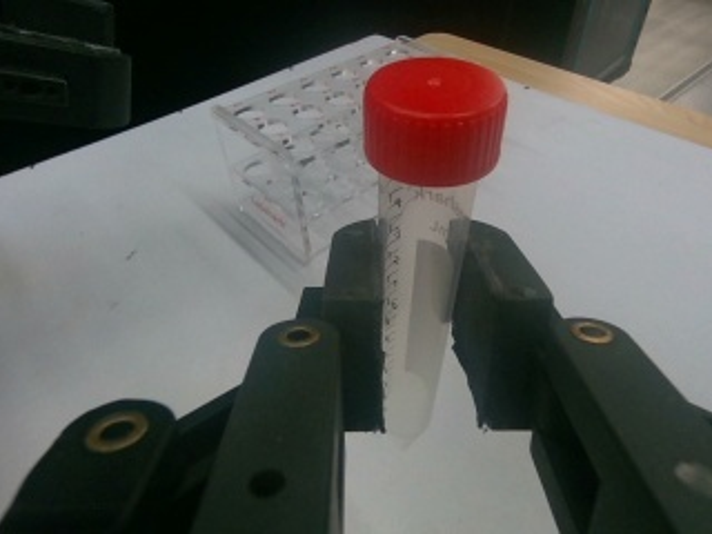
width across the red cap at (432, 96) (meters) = 0.019
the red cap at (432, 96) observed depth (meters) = 0.064
